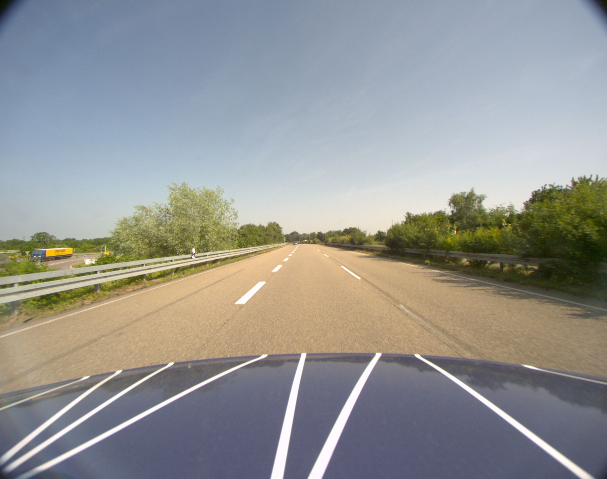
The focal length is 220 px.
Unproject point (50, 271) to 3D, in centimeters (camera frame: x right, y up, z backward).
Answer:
(-949, -123, -828)

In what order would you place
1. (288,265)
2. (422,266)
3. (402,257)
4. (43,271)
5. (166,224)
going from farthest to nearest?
(166,224)
(402,257)
(288,265)
(422,266)
(43,271)

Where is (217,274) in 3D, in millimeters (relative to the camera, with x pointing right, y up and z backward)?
(-4589, -1893, -11702)

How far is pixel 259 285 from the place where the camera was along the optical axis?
8486mm

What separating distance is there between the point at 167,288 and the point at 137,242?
41.1 ft

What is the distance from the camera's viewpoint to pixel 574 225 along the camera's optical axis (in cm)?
696

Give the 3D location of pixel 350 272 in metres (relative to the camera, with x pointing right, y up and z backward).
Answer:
(2.33, -1.64, -10.81)

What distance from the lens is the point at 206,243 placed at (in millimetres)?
18156

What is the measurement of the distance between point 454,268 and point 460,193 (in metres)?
40.8

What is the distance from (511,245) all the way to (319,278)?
22.4 ft

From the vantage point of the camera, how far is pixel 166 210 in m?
20.6

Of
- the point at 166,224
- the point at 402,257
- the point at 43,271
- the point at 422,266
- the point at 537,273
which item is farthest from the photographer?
the point at 166,224

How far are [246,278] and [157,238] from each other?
13140mm

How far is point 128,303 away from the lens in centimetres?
662

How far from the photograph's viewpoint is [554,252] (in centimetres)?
626

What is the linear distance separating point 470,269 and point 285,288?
871 cm

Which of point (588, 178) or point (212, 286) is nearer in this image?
point (212, 286)

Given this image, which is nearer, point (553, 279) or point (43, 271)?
point (553, 279)

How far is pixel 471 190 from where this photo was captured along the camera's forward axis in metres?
42.0

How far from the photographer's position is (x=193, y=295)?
726 centimetres

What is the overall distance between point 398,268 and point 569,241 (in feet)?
20.8

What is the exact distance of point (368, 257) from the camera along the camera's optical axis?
18809 mm

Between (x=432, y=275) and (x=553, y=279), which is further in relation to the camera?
(x=432, y=275)
